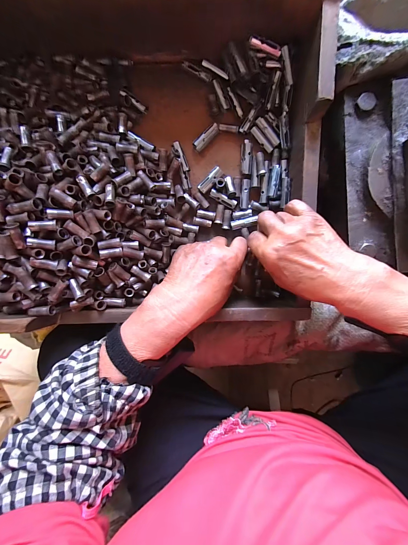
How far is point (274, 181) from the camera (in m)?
0.300
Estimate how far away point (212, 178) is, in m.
0.310
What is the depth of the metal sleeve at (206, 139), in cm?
30.8
